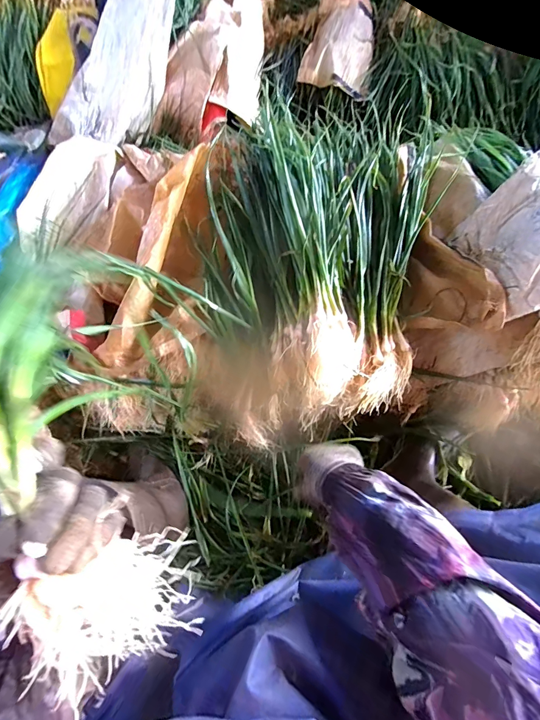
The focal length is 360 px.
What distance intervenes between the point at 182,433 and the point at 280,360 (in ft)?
0.924

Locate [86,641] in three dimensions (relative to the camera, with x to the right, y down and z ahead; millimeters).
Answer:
(-122, 187, 244)

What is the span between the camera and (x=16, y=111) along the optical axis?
1.086 metres

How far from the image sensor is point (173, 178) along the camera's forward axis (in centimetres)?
64.9

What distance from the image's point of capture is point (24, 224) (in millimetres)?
690

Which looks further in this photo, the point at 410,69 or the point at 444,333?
the point at 410,69

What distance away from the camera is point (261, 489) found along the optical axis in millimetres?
702

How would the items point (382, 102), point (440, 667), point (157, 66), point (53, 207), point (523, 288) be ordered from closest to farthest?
point (440, 667) → point (523, 288) → point (53, 207) → point (157, 66) → point (382, 102)

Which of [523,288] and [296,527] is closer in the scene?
[523,288]

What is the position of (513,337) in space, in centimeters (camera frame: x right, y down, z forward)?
(39.3, -3.6, 57.6)

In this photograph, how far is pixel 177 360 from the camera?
2.029 feet

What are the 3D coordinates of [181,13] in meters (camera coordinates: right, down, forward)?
(-0.244, -0.962, 1.002)

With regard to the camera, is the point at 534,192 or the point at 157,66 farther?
the point at 157,66

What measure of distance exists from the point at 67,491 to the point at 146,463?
0.515 metres

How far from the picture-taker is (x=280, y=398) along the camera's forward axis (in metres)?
0.586

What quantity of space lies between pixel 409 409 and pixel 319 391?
0.779 feet

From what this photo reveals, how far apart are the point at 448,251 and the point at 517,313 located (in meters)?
0.163

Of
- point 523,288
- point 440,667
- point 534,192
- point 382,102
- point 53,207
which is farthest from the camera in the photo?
point 382,102

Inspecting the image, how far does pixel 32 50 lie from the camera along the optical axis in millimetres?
1118

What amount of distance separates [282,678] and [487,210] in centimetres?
75.2

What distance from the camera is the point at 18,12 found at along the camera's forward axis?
1175mm

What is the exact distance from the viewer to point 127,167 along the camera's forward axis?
813 millimetres

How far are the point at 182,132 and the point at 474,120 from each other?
0.833 m
